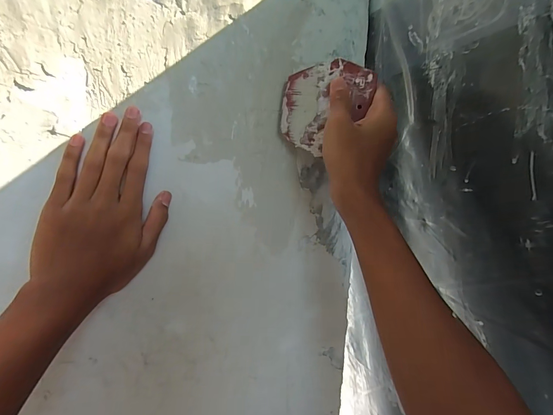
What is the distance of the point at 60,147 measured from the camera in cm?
28.9

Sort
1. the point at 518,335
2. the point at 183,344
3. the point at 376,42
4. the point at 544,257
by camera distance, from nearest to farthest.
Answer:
the point at 544,257, the point at 518,335, the point at 183,344, the point at 376,42

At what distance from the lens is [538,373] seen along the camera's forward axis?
278 mm

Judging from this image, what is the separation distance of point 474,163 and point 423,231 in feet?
0.351

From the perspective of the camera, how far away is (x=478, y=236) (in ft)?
0.990

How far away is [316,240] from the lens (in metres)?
0.397

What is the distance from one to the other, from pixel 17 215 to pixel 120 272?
0.327ft

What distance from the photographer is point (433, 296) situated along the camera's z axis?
259 millimetres

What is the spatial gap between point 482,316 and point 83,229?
382mm

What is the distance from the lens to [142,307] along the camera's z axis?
33.0 cm

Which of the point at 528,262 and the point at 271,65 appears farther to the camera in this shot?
the point at 271,65

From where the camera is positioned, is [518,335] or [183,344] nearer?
[518,335]

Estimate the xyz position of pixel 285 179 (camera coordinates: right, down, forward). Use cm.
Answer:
(1.0, -3.3, 37.4)

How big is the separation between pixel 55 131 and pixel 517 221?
407 millimetres

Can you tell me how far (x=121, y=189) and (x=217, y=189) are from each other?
9.5 cm

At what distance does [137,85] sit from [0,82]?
0.105 m

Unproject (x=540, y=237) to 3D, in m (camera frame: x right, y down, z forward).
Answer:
(0.209, 0.023, 0.253)

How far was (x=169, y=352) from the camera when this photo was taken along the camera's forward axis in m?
0.343

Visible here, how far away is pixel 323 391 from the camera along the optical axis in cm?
42.3

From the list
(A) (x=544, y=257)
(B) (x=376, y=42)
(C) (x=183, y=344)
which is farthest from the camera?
(B) (x=376, y=42)

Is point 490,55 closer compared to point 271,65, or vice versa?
point 490,55

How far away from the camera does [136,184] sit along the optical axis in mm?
304

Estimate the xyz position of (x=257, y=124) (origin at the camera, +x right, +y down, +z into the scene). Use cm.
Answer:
(-2.1, -9.3, 35.6)
